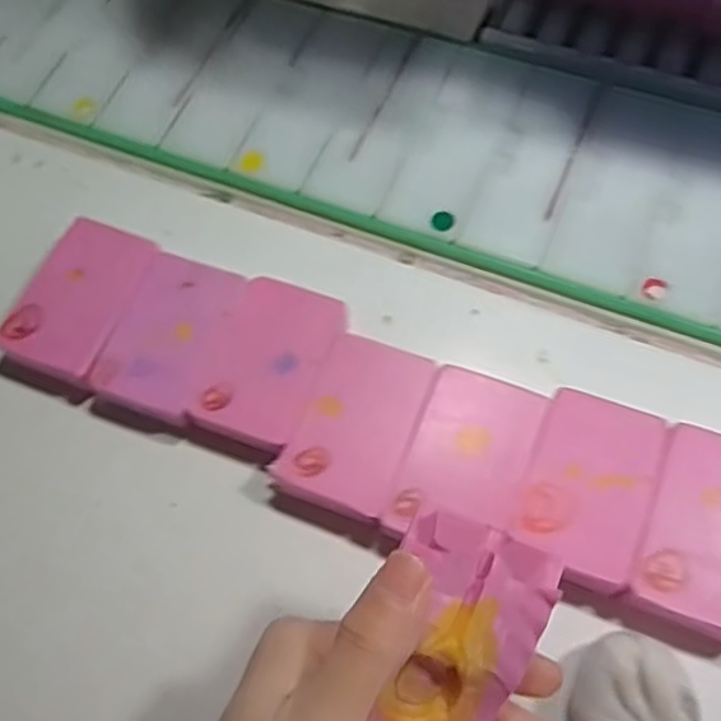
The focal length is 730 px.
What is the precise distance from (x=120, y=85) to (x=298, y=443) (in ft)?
0.735

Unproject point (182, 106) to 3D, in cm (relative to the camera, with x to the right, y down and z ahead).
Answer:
(-8.9, -12.5, 37.5)

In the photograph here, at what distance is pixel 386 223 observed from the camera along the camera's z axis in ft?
1.106

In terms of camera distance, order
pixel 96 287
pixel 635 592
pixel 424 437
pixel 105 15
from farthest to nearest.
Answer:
pixel 105 15 > pixel 96 287 > pixel 424 437 > pixel 635 592

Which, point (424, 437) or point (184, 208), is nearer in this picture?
point (424, 437)

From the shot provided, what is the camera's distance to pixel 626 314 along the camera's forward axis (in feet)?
1.027

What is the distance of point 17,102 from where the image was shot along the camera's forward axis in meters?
0.385

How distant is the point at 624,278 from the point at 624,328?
2.1 centimetres

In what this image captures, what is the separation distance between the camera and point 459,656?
0.637 ft

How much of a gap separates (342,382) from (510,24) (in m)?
0.231

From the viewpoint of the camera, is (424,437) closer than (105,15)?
Yes

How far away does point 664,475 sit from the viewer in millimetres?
263

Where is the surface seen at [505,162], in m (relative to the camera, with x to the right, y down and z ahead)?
(0.067, -0.090, 0.346)

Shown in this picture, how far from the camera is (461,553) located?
0.650 ft

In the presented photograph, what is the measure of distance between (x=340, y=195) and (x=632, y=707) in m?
0.242

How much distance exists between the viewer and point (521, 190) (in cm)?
33.9

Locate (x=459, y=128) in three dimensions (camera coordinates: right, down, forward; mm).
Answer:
(47, -108, 356)

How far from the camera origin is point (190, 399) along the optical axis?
0.288 m

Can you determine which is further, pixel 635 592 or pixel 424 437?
pixel 424 437

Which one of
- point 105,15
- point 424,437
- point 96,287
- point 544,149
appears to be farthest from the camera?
point 105,15

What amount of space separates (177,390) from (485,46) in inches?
9.45

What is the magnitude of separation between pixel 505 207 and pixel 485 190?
1.2cm

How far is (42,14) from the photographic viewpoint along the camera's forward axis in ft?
1.344
